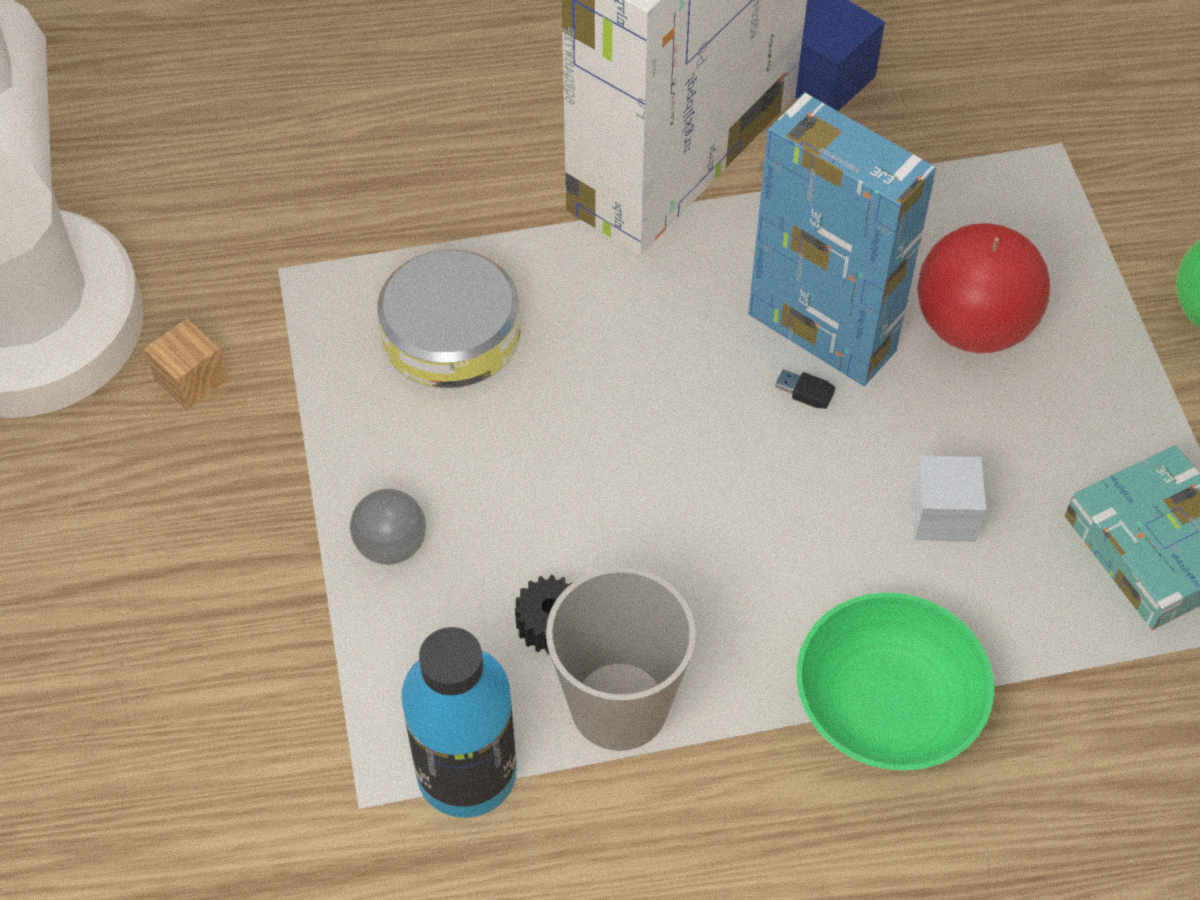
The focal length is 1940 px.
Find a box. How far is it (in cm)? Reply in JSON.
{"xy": [1146, 533], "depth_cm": 108.0}
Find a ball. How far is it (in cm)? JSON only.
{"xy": [388, 526], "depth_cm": 106.7}
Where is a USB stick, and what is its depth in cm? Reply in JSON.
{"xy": [806, 388], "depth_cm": 115.5}
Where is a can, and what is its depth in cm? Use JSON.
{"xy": [449, 318], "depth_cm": 115.1}
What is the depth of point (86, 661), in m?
1.07
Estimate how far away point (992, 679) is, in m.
1.03
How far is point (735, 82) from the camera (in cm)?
119.8
